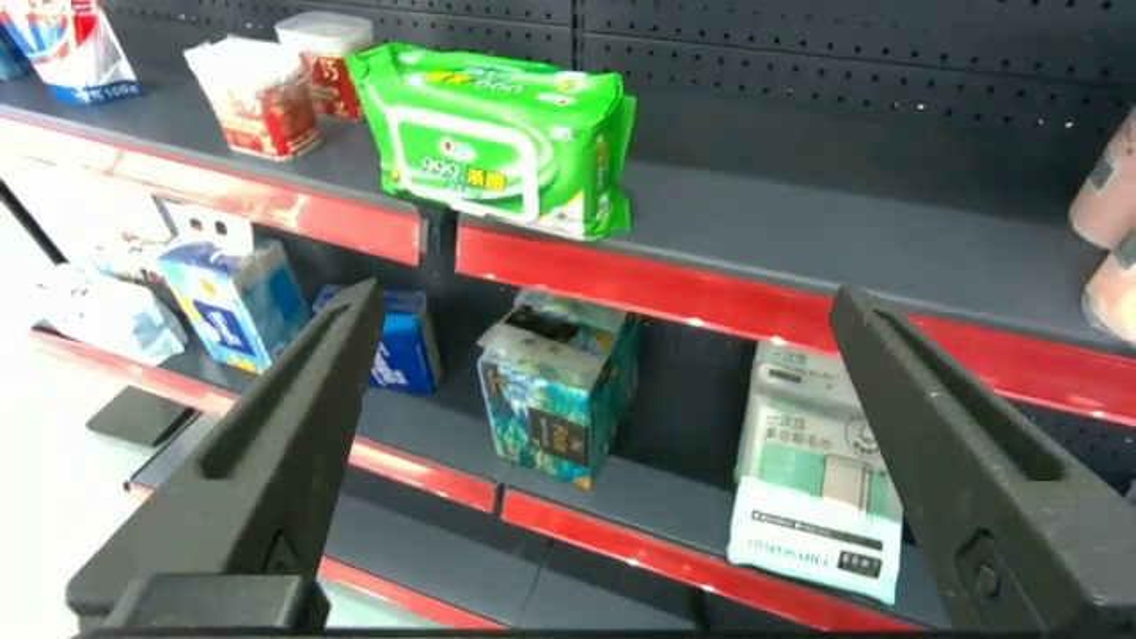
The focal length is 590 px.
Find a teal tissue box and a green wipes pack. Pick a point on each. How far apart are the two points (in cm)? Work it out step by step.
Teal tissue box: at (560, 391), depth ≈ 60.7 cm
Green wipes pack: at (497, 132), depth ≈ 37.9 cm
Difference across the image ≈ 19.6 cm
Depth difference = 60.7 - 37.9 = 22.8 cm
Distance = √(difference across the image² + depth difference²) = √(19.6² + 22.8²) = 30.1 cm
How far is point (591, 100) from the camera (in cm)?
37.6
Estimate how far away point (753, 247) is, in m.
0.420
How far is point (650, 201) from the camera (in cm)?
47.1
